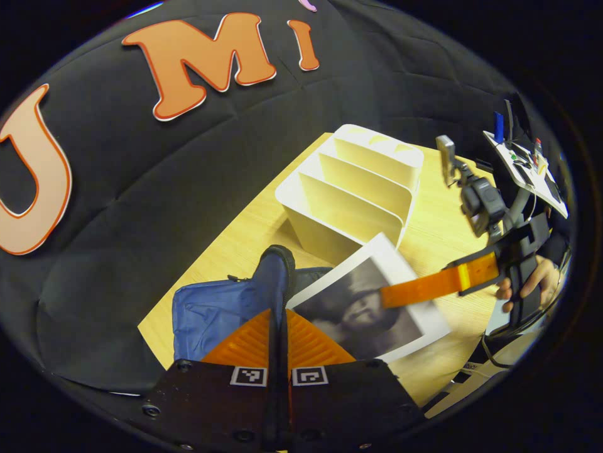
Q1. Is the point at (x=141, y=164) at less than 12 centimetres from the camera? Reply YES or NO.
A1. NO

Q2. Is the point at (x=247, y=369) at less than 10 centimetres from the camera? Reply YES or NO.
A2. YES

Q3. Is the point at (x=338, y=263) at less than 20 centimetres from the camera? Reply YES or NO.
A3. NO

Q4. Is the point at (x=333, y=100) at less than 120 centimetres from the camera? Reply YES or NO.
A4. YES

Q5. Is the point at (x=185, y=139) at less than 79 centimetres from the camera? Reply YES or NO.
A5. YES

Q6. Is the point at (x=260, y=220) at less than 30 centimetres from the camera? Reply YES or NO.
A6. NO

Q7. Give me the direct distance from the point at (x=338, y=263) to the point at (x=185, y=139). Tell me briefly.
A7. 44.3 centimetres or so.

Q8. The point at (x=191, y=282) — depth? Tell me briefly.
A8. The point at (x=191, y=282) sits about 47.3 centimetres away.

